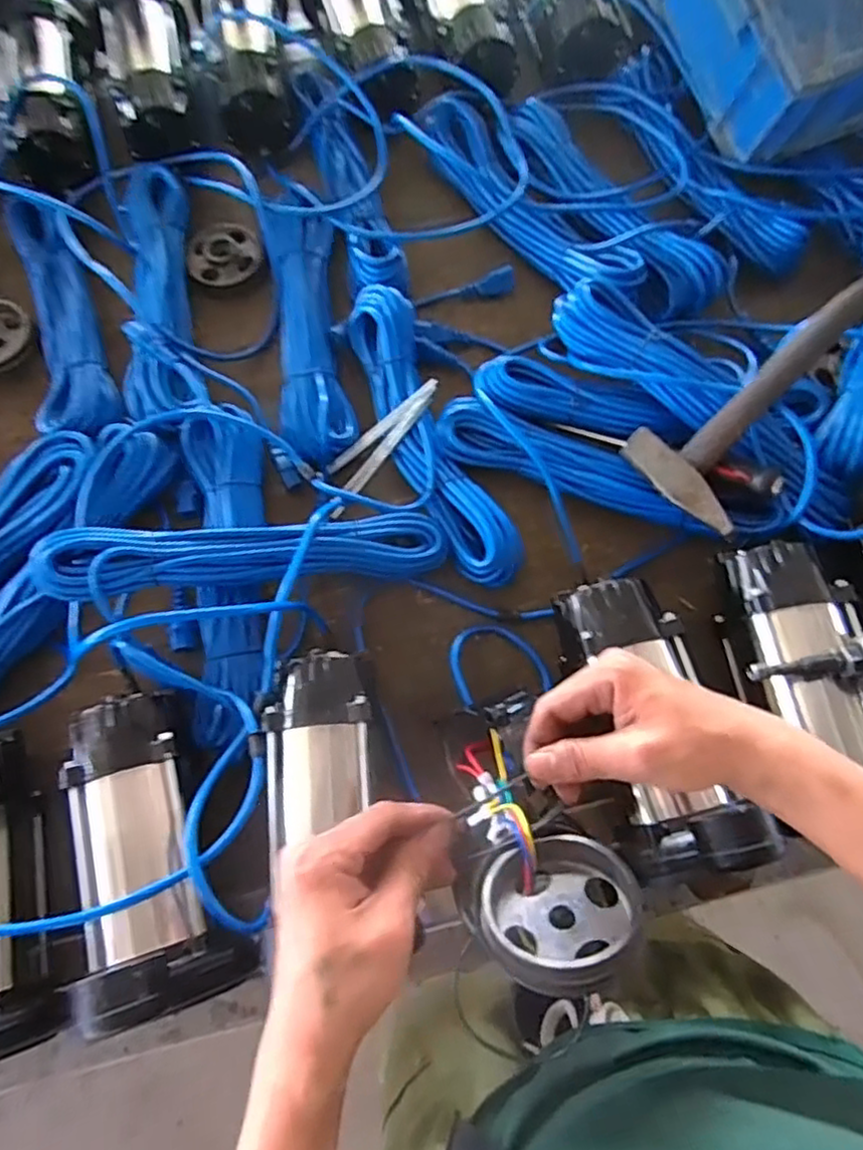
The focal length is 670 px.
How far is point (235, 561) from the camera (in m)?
0.57
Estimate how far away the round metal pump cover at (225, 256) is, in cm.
77.5
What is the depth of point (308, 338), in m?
0.71
